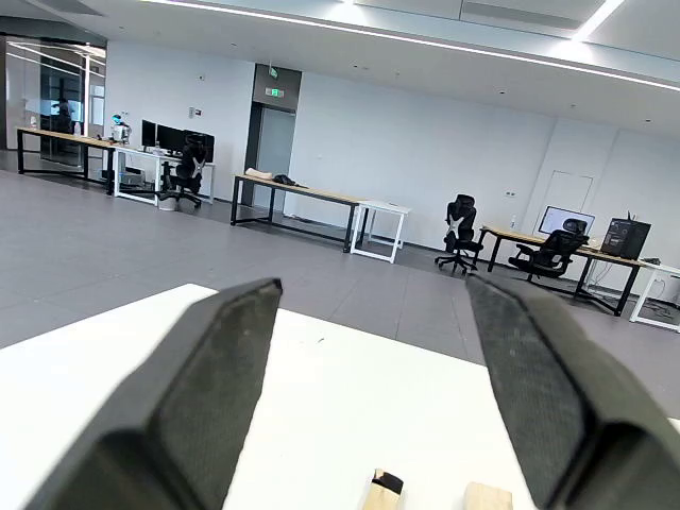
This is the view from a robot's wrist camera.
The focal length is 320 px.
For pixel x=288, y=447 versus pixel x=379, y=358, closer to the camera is pixel x=288, y=447.
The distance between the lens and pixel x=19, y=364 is 0.327 m.
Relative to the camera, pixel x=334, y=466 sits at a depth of 0.296 m.
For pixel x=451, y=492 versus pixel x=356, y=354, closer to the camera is pixel x=451, y=492.
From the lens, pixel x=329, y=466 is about 0.295 m away.
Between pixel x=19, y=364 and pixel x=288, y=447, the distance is 0.292 m.
